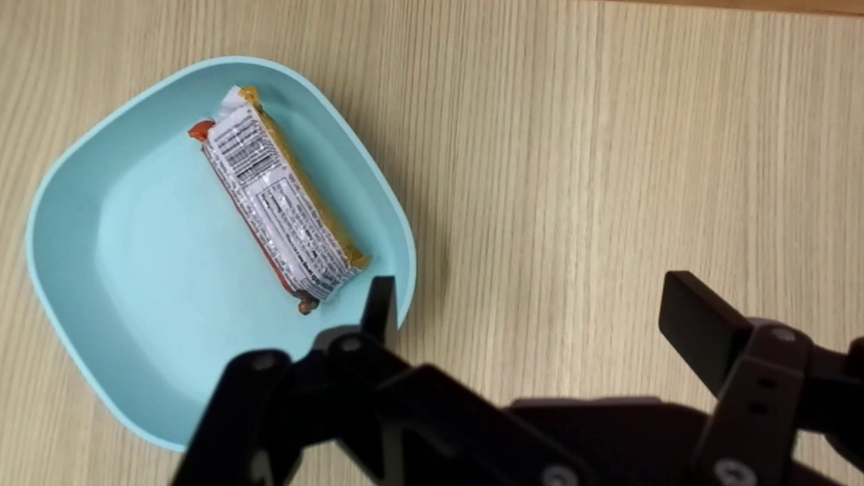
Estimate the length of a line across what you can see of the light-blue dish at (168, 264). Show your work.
Actual size ≈ 18.6 cm
Edge pixels: (56, 331), (369, 153)
Size in pixels = √((369 - 56)² + (331 - 153)²) = 360 px
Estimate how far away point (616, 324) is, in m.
0.28
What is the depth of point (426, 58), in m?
0.29
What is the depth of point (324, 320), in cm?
28.0
